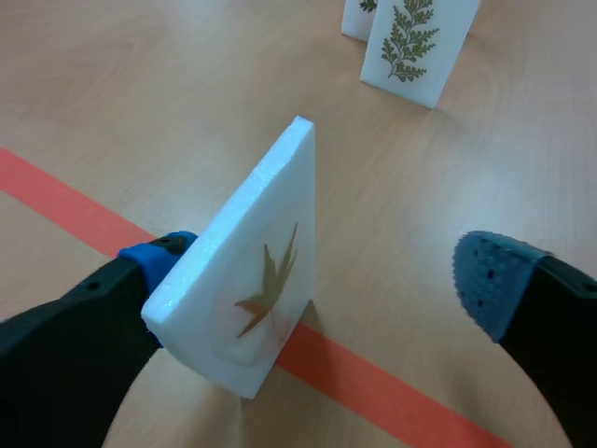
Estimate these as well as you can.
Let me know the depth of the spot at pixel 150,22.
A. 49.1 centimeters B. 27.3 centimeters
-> B
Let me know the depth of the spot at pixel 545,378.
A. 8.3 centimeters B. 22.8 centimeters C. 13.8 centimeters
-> A
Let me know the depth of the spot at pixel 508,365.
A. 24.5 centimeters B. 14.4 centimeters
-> B
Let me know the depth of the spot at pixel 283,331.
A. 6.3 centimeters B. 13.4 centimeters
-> B
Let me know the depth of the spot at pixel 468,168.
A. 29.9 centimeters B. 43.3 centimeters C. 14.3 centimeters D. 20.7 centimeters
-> D
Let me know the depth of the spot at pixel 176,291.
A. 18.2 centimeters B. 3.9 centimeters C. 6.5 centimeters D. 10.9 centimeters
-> C
